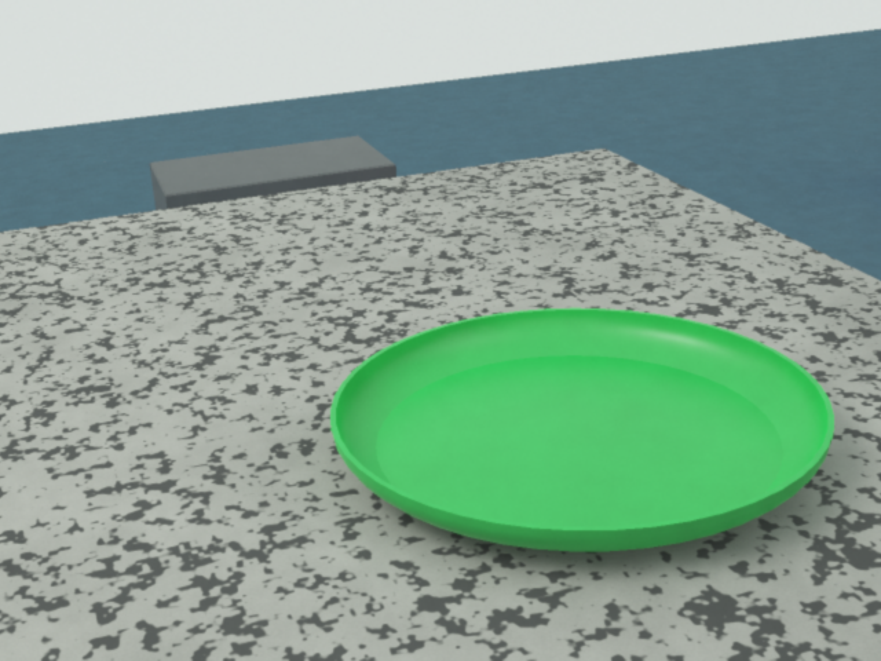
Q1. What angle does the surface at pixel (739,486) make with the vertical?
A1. 90 degrees

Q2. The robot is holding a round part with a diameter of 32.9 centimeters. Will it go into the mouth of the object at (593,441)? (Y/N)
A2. N

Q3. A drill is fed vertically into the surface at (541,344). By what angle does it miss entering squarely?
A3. 31 degrees

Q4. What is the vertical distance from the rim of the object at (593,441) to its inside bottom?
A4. 1.7 centimeters

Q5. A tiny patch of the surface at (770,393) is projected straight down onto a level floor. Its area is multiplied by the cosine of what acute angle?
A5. 33 degrees

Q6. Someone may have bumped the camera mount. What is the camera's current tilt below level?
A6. 23 degrees

